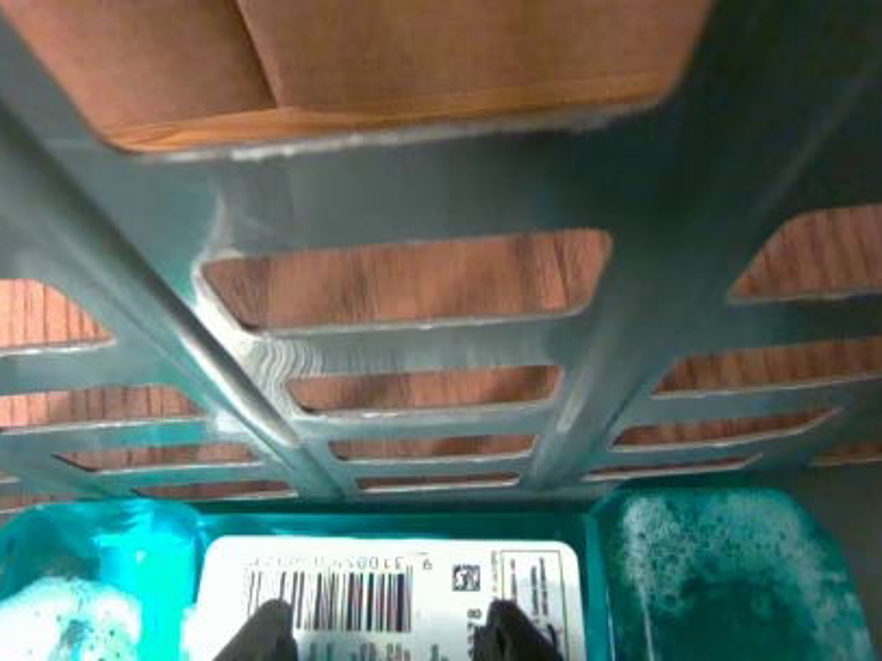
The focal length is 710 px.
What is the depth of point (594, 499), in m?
0.12
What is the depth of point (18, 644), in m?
0.10
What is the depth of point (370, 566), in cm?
10.8
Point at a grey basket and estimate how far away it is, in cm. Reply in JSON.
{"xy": [402, 196], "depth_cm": 4.5}
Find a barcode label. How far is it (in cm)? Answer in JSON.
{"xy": [392, 592], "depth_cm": 10.6}
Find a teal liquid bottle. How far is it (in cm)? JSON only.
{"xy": [707, 631], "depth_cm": 9.9}
